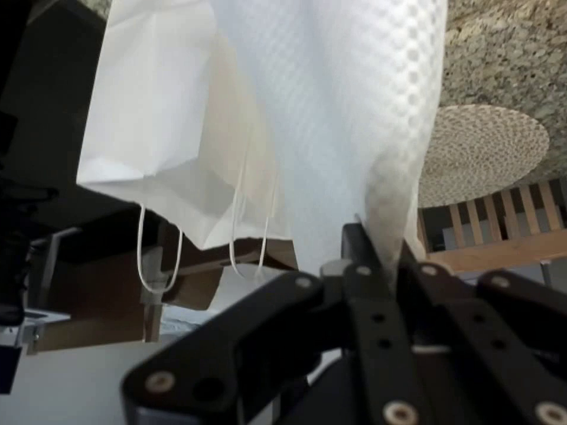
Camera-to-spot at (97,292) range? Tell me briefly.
3.39 metres or so.
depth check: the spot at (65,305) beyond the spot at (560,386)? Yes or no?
Yes.
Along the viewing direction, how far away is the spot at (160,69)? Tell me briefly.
Roughly 0.43 metres.
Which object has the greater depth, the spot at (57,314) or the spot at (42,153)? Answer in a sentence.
I'd go with the spot at (57,314).
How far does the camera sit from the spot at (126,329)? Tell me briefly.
3.02 metres.
